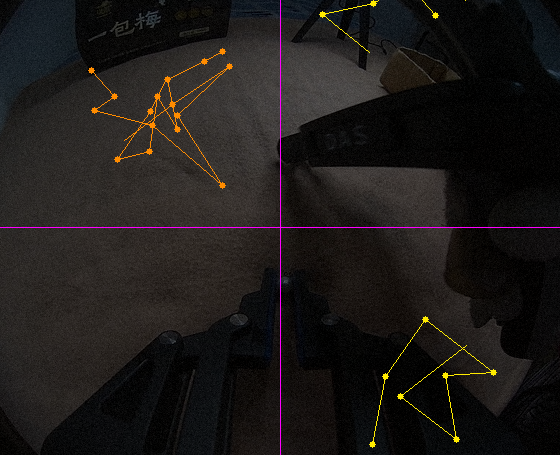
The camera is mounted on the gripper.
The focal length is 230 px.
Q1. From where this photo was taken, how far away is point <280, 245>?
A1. 0.132 meters.

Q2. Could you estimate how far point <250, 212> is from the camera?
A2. 0.138 meters.

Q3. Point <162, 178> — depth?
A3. 0.138 meters.

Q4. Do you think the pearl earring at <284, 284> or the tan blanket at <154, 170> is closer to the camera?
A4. The pearl earring.

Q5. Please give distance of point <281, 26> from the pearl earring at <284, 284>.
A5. 0.434 meters.

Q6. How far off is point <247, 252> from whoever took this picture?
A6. 0.128 meters.

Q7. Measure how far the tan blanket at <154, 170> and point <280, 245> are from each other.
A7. 0.103 meters.

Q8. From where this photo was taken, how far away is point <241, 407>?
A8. 0.092 meters.

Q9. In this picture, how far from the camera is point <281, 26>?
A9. 0.291 meters.

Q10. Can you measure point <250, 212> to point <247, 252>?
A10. 0.026 meters.

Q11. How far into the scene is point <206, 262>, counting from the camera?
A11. 0.121 meters.

